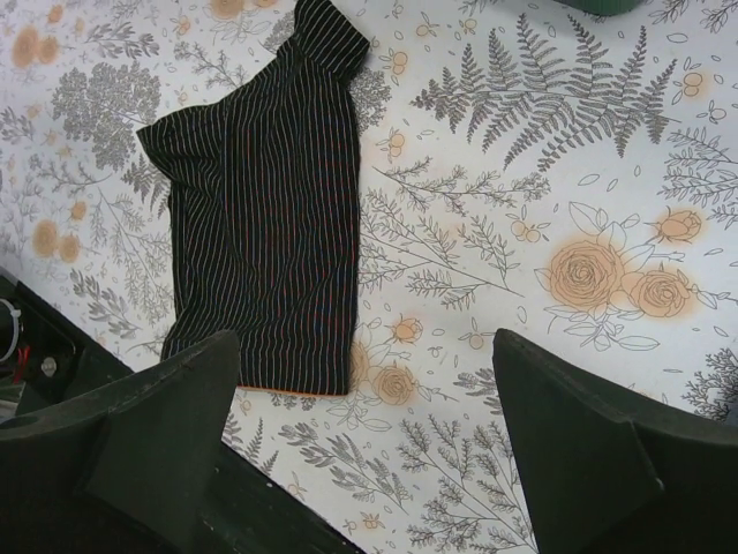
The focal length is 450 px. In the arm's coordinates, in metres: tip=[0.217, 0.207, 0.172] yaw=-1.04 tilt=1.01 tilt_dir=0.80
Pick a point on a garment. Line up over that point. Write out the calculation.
Garment: pixel (260, 164)
Spot straight below the gripper: (464, 330)
Offset right in the image ≈ -0.151 m
Offset up in the image ≈ 0.127 m
Image right, in the arm's axes = (cos(yaw), sin(yaw)) = (cos(-1.04), sin(-1.04)) = (0.506, -0.862)
Image up, in the arm's axes = (-sin(yaw), cos(yaw)) = (0.862, 0.506)
Move = offset right × image right + offset up × image up = -0.151 × (0.506, -0.862) + 0.127 × (0.862, 0.506) = (0.033, 0.194) m
Target = tip + move = (0.217, 0.207) + (0.033, 0.194) = (0.250, 0.401) m
Length of the move = √(0.033² + 0.194²) = 0.197 m
Lined up before moving (within 0.02 m)? 0.197 ≥ 0.02, so no
